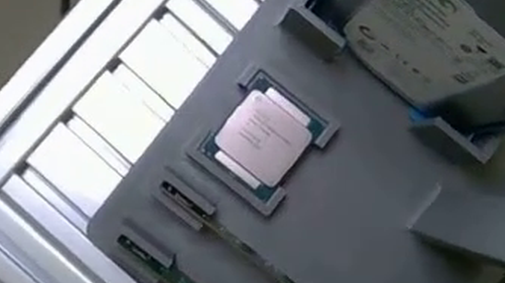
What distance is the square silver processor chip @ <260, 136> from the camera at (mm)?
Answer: That's 319 millimetres.
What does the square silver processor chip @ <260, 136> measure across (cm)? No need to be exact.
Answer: I'd put it at 4 centimetres.
